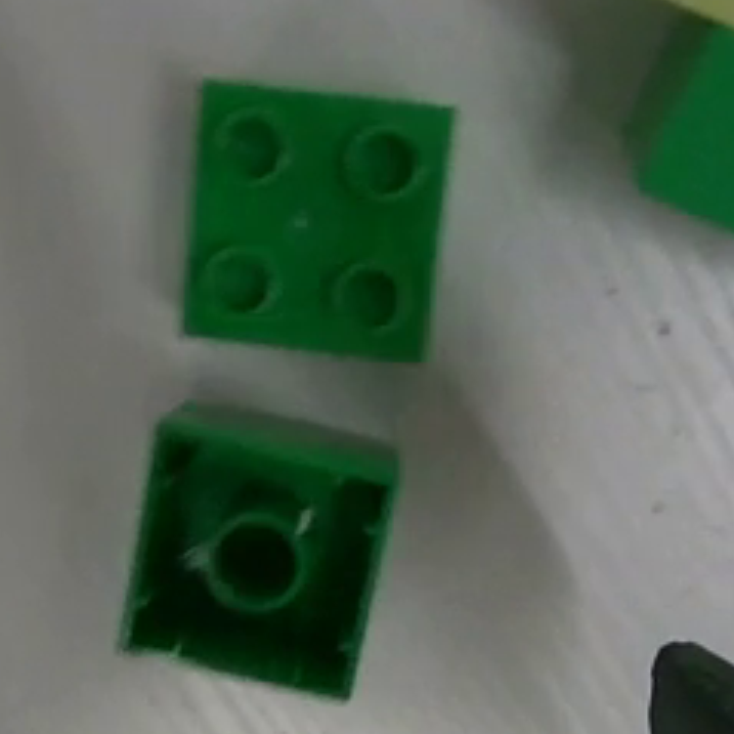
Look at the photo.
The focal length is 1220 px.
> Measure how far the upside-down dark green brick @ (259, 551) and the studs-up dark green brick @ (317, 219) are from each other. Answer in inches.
1.7 inches
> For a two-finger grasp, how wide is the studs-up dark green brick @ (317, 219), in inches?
1.2 inches
